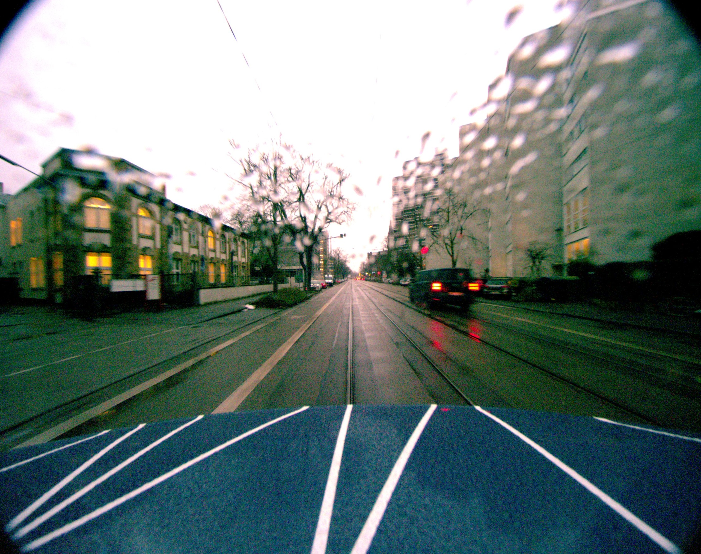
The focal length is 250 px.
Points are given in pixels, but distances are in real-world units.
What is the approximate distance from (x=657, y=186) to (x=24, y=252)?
46.9m

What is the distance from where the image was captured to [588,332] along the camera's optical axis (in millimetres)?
7303

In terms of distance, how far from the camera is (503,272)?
102ft

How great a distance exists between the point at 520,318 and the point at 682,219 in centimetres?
1643

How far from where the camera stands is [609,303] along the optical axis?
35.4 feet

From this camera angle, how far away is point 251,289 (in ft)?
71.7

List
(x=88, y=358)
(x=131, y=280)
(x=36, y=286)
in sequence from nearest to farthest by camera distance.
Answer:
(x=88, y=358), (x=131, y=280), (x=36, y=286)

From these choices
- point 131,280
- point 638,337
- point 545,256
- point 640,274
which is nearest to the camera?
point 638,337

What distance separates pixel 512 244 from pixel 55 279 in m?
38.8

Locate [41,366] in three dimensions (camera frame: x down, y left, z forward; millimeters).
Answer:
(1875, 6486, 5200)

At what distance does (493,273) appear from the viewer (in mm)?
31634

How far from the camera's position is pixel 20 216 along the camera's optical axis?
68.3 ft

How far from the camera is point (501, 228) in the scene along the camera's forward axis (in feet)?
102

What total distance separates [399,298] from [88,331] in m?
17.0

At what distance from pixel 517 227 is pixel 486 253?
521 inches

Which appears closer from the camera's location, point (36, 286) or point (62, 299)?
point (62, 299)

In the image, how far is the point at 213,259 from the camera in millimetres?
26749

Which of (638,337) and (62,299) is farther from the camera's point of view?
(62,299)

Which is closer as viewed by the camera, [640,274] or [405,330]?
[405,330]

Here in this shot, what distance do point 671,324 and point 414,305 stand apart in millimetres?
8733

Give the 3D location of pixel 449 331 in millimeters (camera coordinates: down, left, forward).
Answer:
(1655, -3008, 7493)

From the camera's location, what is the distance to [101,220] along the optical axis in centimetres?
1605

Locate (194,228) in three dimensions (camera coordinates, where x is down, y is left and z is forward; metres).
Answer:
(-4.70, 15.13, 24.20)
